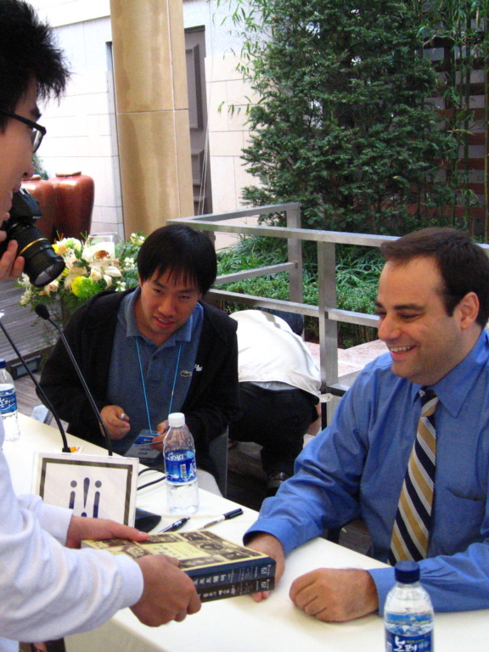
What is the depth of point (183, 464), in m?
1.66
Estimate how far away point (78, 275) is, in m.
2.48
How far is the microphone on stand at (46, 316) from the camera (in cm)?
168.0
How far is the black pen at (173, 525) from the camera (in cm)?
156.8
